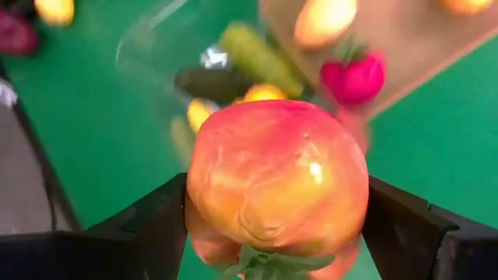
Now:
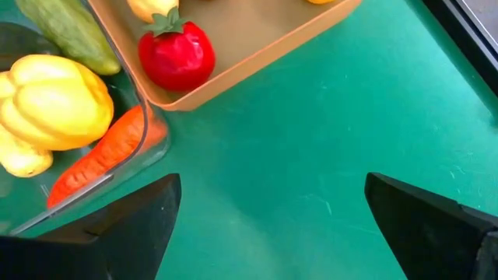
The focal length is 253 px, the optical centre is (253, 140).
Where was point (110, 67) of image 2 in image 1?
[296, 87]
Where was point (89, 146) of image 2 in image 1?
hidden
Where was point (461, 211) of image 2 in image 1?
on the gripper
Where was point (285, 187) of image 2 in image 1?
[453, 187]
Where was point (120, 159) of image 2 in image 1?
hidden
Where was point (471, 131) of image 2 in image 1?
out of view
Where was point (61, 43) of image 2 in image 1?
[259, 73]
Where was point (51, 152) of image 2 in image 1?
hidden
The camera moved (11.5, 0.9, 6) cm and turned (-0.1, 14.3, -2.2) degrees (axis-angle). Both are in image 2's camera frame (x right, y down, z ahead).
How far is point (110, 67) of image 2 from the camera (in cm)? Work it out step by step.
Same point in image 1: (296, 87)
Lens distortion: small
Without the rotation = (296, 87) rotated by (0.1, -14.3, 2.2) degrees = (234, 88)
Shift in x = 234 - 110 = 124 px
Pixels from centre = 234 - 253 = -19 px
Depth = (focal length · move right - pixels from centre · move ahead) / shift = (253 · 11.5 - (-19) · 6) / 124 = (2909.5 - (-114)) / 124 = 3023.5 / 124 = 24.4 cm
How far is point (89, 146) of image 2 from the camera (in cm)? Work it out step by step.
Same point in image 1: hidden, so can't triangulate
Depth by eye ≈ 26.1 cm
